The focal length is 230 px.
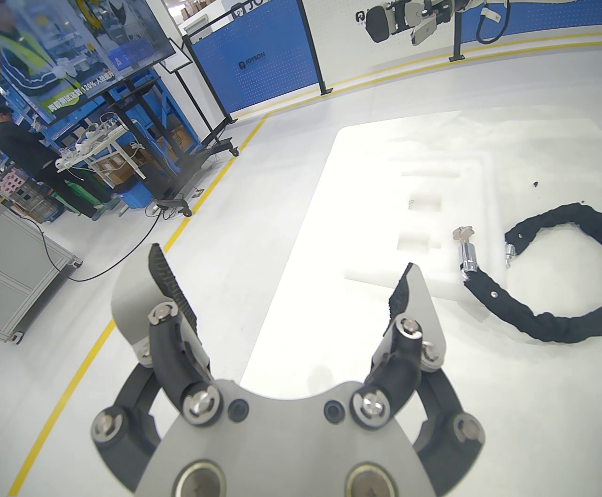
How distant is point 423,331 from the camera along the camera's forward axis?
3.31 inches

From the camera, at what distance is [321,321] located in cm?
33.1

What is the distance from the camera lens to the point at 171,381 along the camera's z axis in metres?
0.067

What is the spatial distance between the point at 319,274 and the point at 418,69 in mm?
3055

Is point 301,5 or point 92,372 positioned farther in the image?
point 301,5

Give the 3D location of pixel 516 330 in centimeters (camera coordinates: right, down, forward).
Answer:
(27.2, 9.2, 24.8)

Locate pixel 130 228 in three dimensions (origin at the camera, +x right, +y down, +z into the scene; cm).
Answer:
(-166.3, -25.2, 232.8)

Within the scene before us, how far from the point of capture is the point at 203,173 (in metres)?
2.548

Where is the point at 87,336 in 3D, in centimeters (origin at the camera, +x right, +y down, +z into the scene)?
(-137.1, 57.2, 146.1)

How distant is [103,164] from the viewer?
96.94 inches

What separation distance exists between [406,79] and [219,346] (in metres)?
2.963

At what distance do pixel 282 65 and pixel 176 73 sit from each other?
1262 millimetres

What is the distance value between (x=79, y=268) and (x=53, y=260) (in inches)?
9.07

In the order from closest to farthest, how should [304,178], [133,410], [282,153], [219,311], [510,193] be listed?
1. [133,410]
2. [510,193]
3. [219,311]
4. [304,178]
5. [282,153]

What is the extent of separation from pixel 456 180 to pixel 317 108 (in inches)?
104.73

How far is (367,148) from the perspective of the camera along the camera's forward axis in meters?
0.584

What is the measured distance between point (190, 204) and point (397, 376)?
237.5 cm

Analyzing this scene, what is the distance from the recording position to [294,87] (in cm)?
285.6

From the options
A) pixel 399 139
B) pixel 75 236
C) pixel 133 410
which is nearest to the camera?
pixel 133 410

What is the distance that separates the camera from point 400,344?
7.7cm

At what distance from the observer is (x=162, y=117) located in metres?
2.417

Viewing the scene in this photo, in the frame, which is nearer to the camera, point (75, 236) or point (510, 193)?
point (510, 193)

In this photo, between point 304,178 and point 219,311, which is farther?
point 304,178
